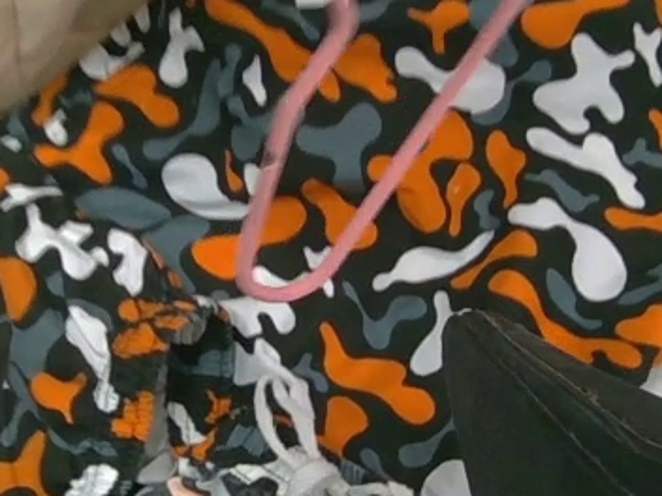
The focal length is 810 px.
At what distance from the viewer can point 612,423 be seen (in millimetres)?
96

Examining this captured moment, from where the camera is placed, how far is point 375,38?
0.39 m

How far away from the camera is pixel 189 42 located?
1.310 feet

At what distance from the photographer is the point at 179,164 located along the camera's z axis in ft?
1.32

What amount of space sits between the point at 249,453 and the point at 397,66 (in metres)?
0.20

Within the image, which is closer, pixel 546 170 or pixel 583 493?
pixel 583 493

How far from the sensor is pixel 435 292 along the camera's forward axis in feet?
1.25

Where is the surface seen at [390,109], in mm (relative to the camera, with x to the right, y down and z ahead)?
(28, -68, 405)

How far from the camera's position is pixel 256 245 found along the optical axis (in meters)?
0.39

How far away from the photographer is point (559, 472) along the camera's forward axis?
0.338 ft

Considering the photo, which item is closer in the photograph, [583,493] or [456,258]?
[583,493]

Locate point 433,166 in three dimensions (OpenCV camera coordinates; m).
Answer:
(0.048, -0.040, 0.401)

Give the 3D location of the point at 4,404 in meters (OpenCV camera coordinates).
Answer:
(-0.149, 0.072, 0.358)

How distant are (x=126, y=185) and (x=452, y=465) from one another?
8.18 inches

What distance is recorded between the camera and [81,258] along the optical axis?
35.9 cm

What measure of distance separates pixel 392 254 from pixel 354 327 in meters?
0.04

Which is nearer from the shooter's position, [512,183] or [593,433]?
[593,433]

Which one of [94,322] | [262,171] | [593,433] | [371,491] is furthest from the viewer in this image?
[262,171]

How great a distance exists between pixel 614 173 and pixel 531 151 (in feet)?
0.13

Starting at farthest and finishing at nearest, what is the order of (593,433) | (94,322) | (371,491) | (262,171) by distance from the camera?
1. (262,171)
2. (94,322)
3. (371,491)
4. (593,433)

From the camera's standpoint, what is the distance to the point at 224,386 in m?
0.36

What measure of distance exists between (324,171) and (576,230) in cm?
12.0

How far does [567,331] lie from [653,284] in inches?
1.65
